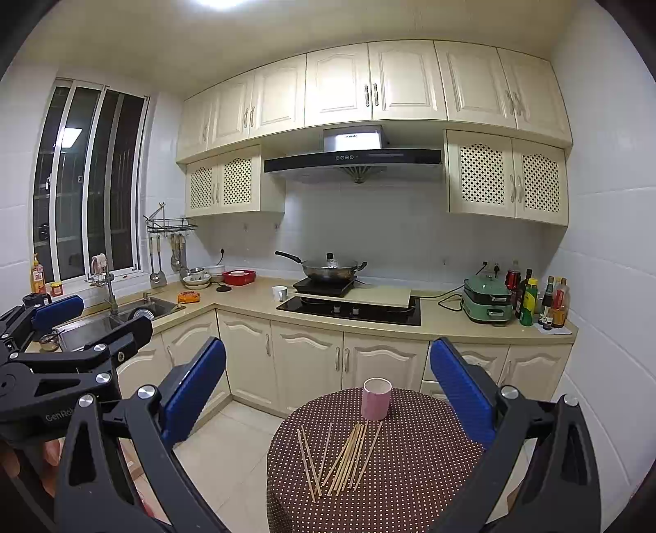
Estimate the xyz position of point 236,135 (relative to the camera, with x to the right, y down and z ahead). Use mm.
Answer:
(-563, -813, 1345)

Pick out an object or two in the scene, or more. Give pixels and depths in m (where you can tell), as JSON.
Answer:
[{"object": "table", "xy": [414, 483]}, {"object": "cup", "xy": [376, 398], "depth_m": 0.613}, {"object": "chopsticks", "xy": [344, 457], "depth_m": 0.493}]

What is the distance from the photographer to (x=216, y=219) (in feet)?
6.63

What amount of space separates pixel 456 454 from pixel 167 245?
2.02m

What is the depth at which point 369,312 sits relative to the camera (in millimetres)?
1286

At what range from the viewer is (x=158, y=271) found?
154.3 cm

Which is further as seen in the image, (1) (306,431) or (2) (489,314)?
(2) (489,314)

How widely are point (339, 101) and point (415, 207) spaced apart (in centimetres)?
78.1

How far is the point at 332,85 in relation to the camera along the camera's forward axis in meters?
1.09

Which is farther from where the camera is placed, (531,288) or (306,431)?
(531,288)

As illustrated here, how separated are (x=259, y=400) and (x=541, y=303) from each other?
177.9 centimetres

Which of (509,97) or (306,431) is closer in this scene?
(306,431)

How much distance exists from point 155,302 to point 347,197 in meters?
1.43

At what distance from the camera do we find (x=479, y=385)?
0.258 ft

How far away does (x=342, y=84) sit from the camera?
3.526 ft

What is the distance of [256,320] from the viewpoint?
1322mm

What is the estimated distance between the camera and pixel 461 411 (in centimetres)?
8.3

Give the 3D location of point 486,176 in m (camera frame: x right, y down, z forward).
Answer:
(0.803, -0.459, 1.030)
